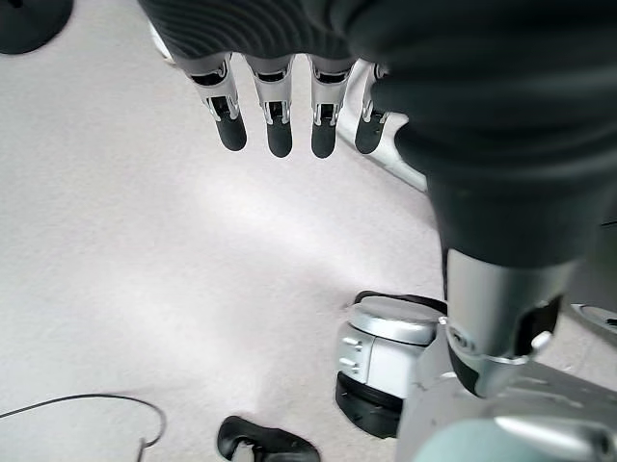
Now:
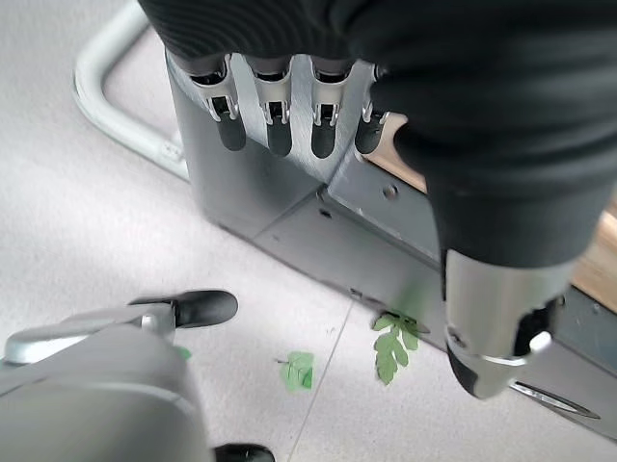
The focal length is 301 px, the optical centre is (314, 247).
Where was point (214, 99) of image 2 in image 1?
on the gripper
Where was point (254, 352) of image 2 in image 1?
hidden
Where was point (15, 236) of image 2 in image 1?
[286, 242]
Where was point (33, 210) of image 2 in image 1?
[299, 222]
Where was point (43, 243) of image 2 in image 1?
[305, 249]
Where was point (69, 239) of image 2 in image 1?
[323, 247]
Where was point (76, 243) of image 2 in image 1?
[328, 251]
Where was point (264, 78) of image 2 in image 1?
on the gripper
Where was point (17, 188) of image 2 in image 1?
[289, 204]
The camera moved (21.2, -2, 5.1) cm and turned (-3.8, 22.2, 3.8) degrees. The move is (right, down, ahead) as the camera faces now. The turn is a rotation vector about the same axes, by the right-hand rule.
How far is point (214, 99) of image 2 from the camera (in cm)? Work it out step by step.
Same point in image 1: it moves with the camera, so can't triangulate
Estimated depth ≈ 13.4 cm
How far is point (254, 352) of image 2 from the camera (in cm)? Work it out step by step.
Same point in image 1: hidden, so can't triangulate
Estimated depth ≈ 59.4 cm
